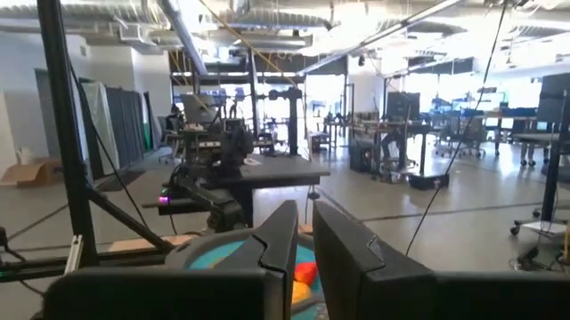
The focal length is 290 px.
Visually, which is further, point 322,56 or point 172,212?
point 322,56

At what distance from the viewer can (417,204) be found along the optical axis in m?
3.73

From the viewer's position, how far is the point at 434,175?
4355mm

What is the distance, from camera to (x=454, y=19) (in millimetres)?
4545

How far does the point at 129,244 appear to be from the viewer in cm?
91.1

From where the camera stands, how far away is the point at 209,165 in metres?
0.84

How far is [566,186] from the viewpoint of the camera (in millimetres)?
2922

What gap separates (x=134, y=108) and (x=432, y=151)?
5694mm

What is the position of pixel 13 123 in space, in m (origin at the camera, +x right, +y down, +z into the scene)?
(-4.280, -0.612, 4.549)

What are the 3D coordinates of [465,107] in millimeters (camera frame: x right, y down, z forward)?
(3206, -958, 5031)

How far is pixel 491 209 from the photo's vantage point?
11.153 feet

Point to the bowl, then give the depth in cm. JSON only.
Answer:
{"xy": [209, 254], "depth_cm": 39.2}

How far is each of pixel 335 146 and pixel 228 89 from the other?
233.0cm

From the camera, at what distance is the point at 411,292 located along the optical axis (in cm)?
4.2

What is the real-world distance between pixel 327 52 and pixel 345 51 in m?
0.40

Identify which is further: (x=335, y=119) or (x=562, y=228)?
(x=335, y=119)

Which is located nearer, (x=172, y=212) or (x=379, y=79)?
(x=172, y=212)

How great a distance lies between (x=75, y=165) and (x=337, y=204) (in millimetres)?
3323
